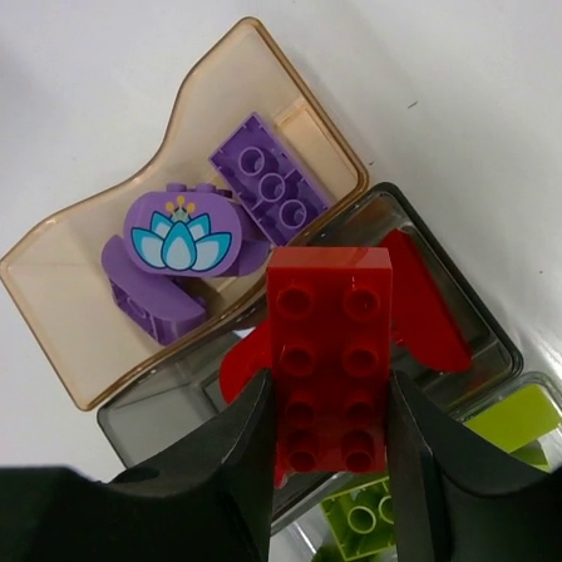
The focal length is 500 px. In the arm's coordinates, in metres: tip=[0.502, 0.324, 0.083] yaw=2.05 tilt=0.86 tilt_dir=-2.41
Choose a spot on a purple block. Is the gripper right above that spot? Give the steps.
Purple block: pixel (188, 232)
Going straight down, the gripper lands at: (332, 378)
Error right in the image ≈ -0.085 m
Error up in the image ≈ 0.053 m
Image right, in the arm's axes = (cos(yaw), sin(yaw)) = (cos(2.05), sin(2.05)) = (-0.461, 0.887)
Image up, in the arm's axes = (-sin(yaw), cos(yaw)) = (-0.887, -0.461)
Move = error right × image right + error up × image up = -0.085 × (-0.461, 0.887) + 0.053 × (-0.887, -0.461) = (-0.008, -0.100) m
New position = tip + move = (0.502, 0.324) + (-0.008, -0.100) = (0.494, 0.224) m
Length of the move = √((-0.008)² + (-0.100)²) = 0.100 m
Lined up (within 0.02 m)? 0.100 ≥ 0.02, so no
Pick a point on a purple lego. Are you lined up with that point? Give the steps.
Purple lego: pixel (280, 197)
Going straight down, the gripper lands at: (332, 378)
Error right in the image ≈ -0.044 m
Error up in the image ≈ 0.069 m
Image right, in the arm's axes = (cos(yaw), sin(yaw)) = (cos(2.05), sin(2.05)) = (-0.461, 0.887)
Image up, in the arm's axes = (-sin(yaw), cos(yaw)) = (-0.887, -0.461)
Move = error right × image right + error up × image up = -0.044 × (-0.461, 0.887) + 0.069 × (-0.887, -0.461) = (-0.041, -0.071) m
New position = tip + move = (0.502, 0.324) + (-0.041, -0.071) = (0.461, 0.253) m
Length of the move = √((-0.041)² + (-0.071)²) = 0.082 m
Lined up (within 0.02 m)? 0.082 ≥ 0.02, so no
